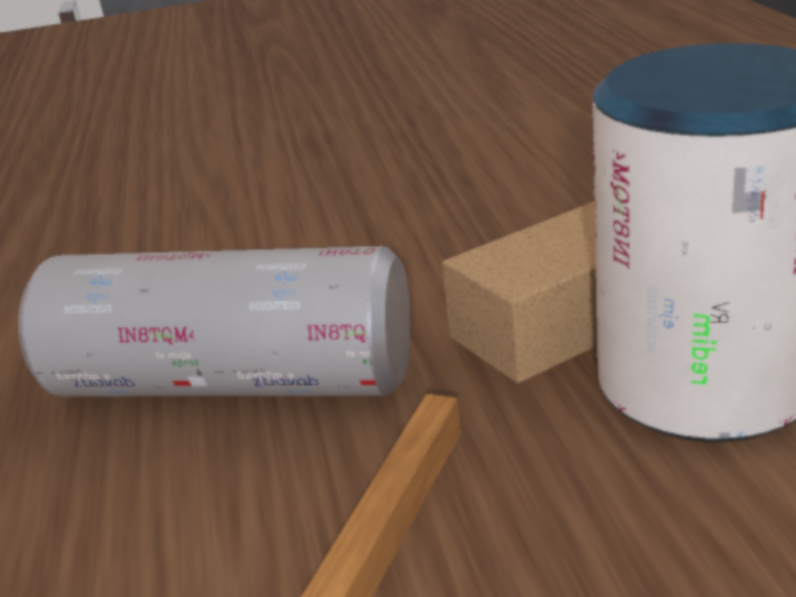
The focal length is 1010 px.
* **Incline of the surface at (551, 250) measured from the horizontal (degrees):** 0 deg
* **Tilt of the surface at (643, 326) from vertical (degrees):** 0 deg
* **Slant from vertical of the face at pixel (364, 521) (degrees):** 90 deg
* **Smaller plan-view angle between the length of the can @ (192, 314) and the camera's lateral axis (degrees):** 10 deg
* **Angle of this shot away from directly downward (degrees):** 61 deg
